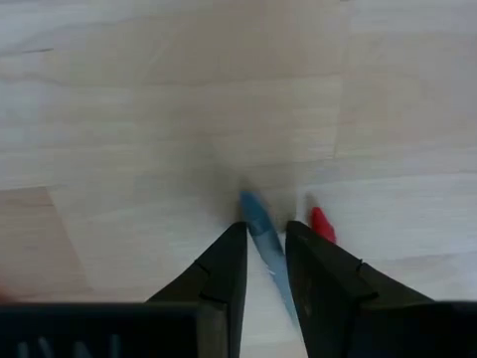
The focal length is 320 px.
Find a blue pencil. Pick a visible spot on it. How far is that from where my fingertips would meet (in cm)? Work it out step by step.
Where the fingertips would meet: at (261, 238), depth ≈ 11.0 cm
Blue pencil: at (255, 211), depth ≈ 10.7 cm
Forward = object depth - fingertip depth = 10.7 - 11.0 = -0.3 cm
Right of the fingertips ≈ -0.2 cm
Down from the fingertips ≈ -1.0 cm
Straight-line distance = √(forward² + right² + down²) = √((-0.3)² + (-0.2)² + (-1.0)²) = 1.1 cm
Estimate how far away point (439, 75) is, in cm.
8.8
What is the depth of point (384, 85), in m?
0.088
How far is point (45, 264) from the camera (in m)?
0.117
